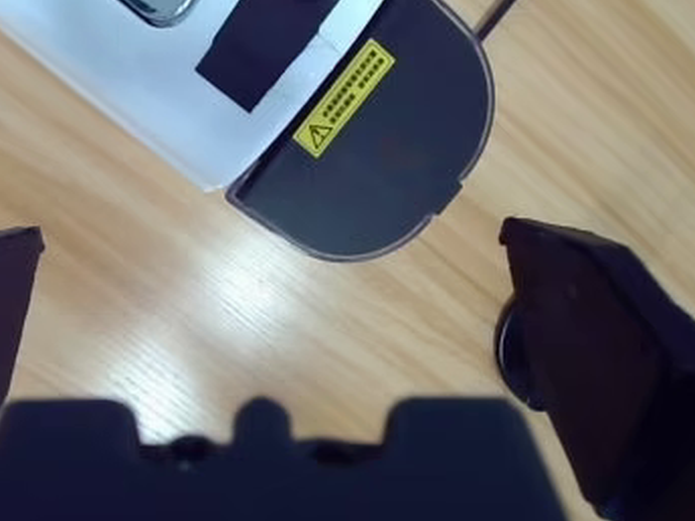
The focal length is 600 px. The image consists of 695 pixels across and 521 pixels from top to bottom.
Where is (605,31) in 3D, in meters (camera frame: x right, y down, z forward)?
(0.167, -0.150, 0.418)

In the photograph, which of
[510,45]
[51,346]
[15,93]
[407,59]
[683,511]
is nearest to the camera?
[683,511]

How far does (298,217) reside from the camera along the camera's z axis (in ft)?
0.741

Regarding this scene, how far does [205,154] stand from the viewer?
7.15 inches

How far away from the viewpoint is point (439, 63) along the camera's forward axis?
0.740ft

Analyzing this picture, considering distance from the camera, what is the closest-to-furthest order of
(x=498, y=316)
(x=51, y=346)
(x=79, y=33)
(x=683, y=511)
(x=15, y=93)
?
(x=683, y=511) < (x=79, y=33) < (x=15, y=93) < (x=51, y=346) < (x=498, y=316)

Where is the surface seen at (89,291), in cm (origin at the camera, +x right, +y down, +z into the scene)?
(-16.7, 2.0, 37.3)

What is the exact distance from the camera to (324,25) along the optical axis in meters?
0.161

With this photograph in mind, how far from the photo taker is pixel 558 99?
42.1 cm

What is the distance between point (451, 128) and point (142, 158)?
0.213 metres

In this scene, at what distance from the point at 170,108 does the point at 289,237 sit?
7.3 cm

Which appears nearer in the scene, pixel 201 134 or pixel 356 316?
pixel 201 134

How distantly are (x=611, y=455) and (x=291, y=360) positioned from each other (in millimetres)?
339

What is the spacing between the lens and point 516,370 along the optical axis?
1.476 ft

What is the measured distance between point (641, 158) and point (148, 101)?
378mm

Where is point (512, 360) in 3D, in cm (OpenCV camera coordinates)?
(11.6, 7.2, 44.9)

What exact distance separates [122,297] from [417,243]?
202 millimetres

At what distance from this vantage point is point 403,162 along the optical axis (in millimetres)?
231

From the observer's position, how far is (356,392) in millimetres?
434

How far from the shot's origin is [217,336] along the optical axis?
40.0 centimetres

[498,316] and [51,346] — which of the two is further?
[498,316]

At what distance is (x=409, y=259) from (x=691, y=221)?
8.27 inches

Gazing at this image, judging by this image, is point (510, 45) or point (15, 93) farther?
point (510, 45)
